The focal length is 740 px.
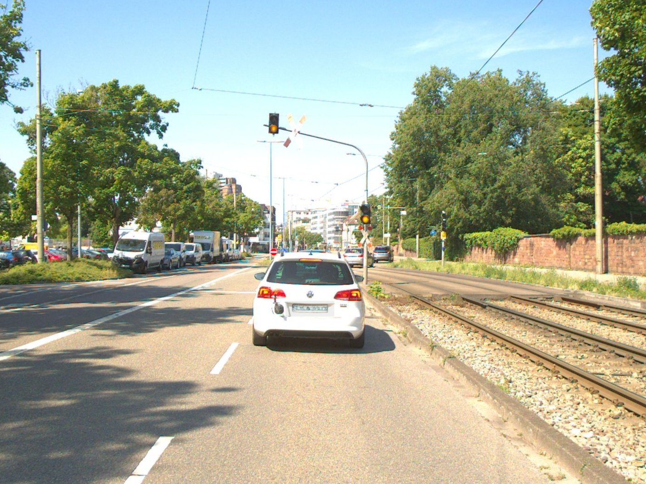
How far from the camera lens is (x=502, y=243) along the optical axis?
54.1 meters

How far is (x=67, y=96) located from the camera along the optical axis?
40.5 meters

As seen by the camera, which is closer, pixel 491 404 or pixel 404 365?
pixel 491 404

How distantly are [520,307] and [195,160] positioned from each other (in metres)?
55.9

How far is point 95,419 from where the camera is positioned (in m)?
6.48

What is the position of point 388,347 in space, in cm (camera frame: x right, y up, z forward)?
(103, -158, 1171)

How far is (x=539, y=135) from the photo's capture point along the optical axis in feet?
225

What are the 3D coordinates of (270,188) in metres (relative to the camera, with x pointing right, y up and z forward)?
(-4.56, 4.39, 64.32)

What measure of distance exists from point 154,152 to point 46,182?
8639mm

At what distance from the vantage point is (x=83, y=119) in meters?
40.1

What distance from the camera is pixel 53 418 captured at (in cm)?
648

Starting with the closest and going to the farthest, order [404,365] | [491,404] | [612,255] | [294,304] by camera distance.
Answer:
1. [491,404]
2. [404,365]
3. [294,304]
4. [612,255]

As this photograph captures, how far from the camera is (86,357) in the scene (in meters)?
10.2

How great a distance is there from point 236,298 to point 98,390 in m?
13.9

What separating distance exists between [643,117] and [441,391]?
24.6 meters

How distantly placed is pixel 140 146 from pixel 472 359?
41.2 metres

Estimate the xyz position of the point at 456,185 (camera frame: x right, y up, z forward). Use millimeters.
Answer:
(12140, 4937, 67770)

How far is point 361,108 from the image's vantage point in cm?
2419

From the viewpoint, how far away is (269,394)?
7753mm

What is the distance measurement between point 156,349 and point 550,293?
15.7 meters

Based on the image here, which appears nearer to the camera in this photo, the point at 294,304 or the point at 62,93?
the point at 294,304

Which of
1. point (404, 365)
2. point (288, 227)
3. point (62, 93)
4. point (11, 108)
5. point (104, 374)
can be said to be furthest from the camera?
point (288, 227)

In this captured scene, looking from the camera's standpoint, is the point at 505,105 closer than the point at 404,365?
No
